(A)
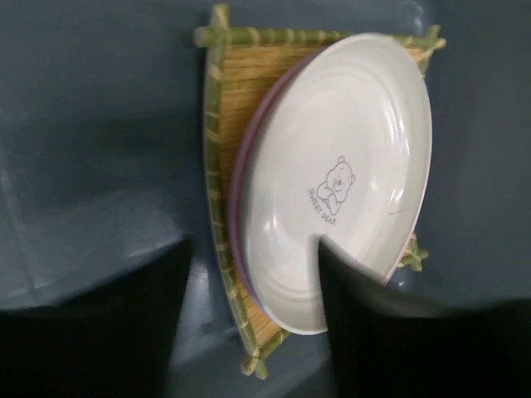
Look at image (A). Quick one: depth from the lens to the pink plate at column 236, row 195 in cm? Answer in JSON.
{"answer_cm": 17.8}
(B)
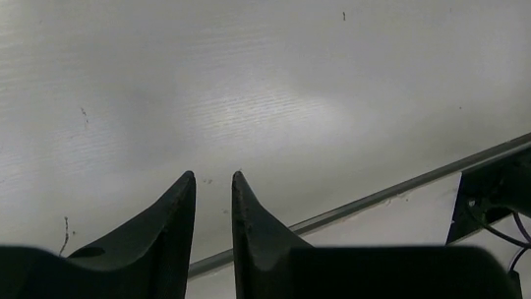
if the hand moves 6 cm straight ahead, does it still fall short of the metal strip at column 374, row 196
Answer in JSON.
{"answer": true}
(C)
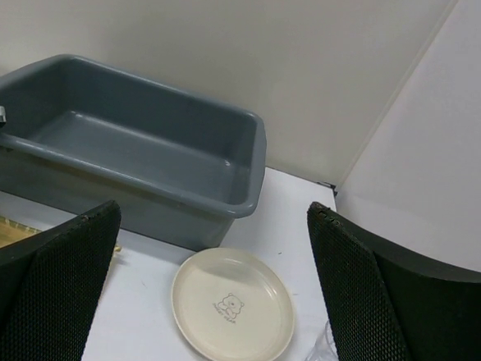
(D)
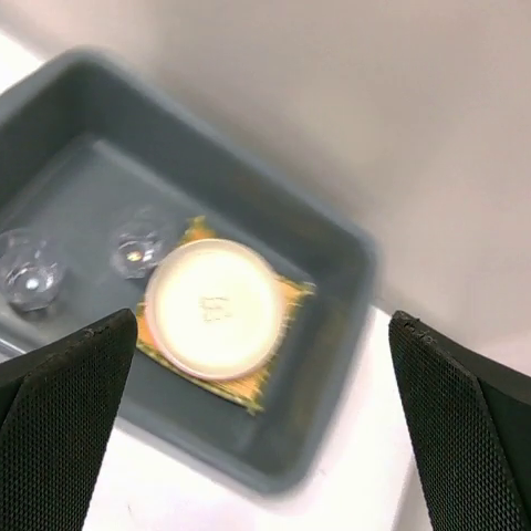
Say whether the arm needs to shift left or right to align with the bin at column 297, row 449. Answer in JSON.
{"answer": "right"}
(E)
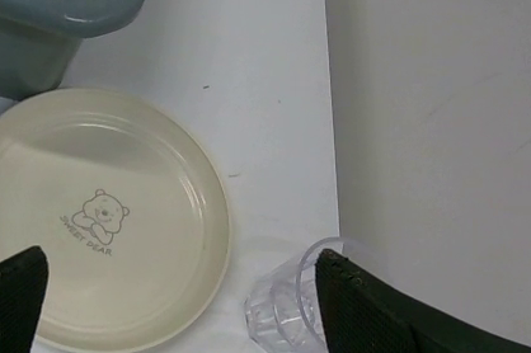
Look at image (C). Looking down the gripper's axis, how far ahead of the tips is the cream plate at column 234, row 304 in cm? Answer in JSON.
{"answer_cm": 8.0}
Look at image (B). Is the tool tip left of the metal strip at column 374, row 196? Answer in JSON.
{"answer": true}
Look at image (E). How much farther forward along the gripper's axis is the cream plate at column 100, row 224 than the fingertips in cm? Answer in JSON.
{"answer_cm": 14.0}
